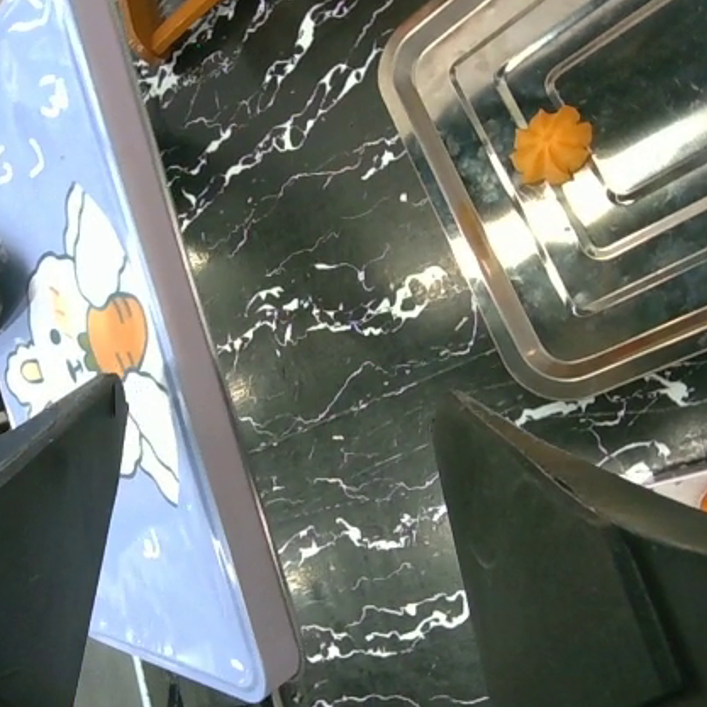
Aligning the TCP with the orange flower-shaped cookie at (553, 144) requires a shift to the right.
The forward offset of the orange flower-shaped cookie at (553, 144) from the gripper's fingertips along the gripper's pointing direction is 22.1 cm.
